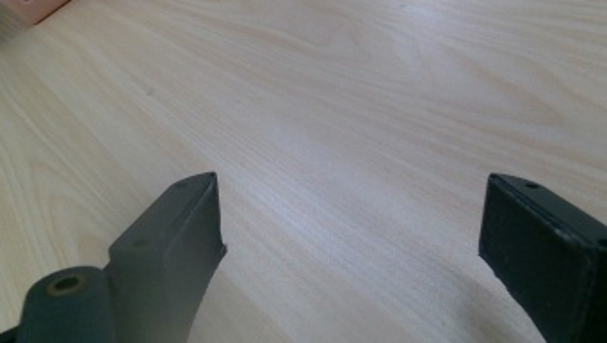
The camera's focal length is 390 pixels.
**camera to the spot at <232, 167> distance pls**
About 19.1 centimeters

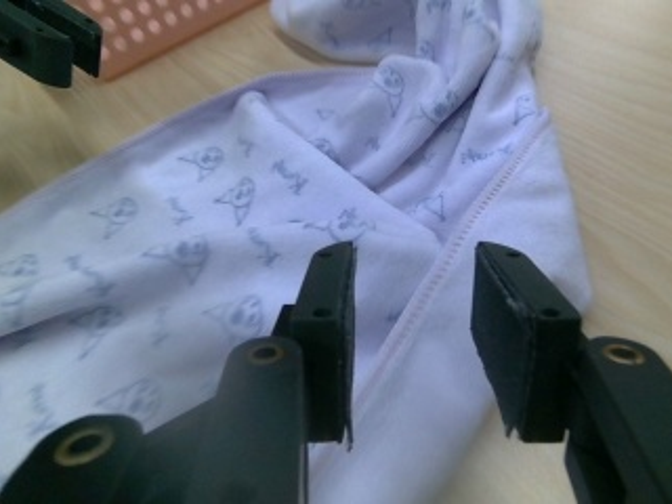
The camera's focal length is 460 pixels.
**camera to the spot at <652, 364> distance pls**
About 6.1 centimeters

